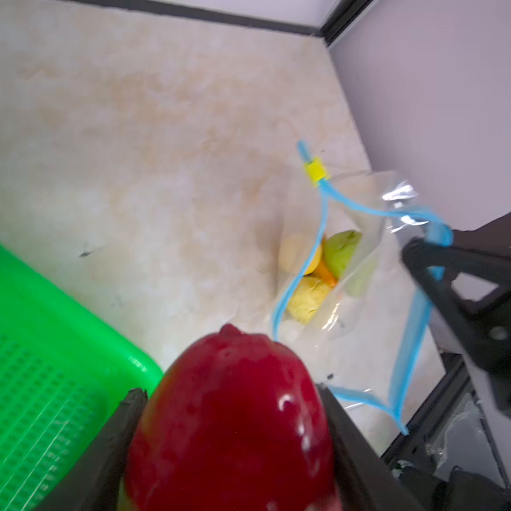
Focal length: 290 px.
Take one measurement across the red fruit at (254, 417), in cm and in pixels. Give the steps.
True size ≈ 4.6 cm
Endpoints: (141, 417), (325, 417)
Apparent size = 325 - 141 = 184 px
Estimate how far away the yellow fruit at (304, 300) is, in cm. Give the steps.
True size ≈ 5.9 cm
Endpoints: (294, 317), (319, 279)
Apparent size = √((319 - 294)² + (317 - 279)²) = 45 px
Depth = focal length · true size / apparent size = 290 · 5.9 / 45 = 38.0 cm
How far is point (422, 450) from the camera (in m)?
0.480
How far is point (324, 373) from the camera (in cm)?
42.6
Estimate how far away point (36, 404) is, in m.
0.258
